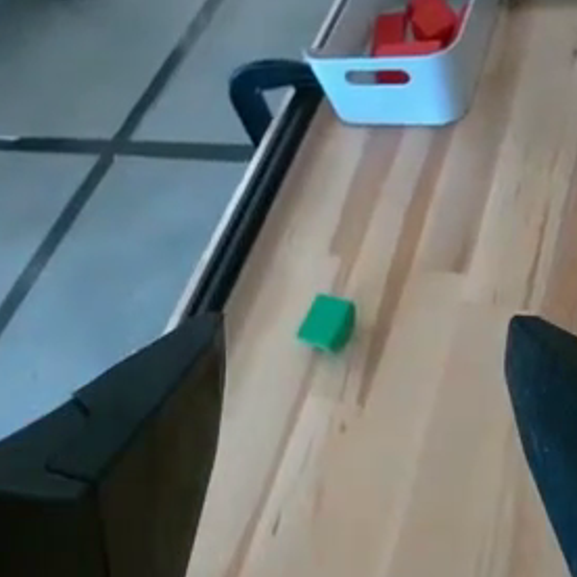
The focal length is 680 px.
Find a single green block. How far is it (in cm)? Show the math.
Location: (327, 325)
Edges: (316, 349), (342, 297)
Size in the image = sqrt((342 - 316)**2 + (349 - 297)**2) = 58 px
Physical size ~ 4.2 cm
Distance from the camera = focal length * physical size / size in the image = 680 * 4.2 / 58 = 49.2 cm
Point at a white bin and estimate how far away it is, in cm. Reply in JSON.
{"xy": [406, 28], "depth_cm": 67.5}
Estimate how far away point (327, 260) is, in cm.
54.0
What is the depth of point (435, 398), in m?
0.439
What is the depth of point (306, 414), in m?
0.462
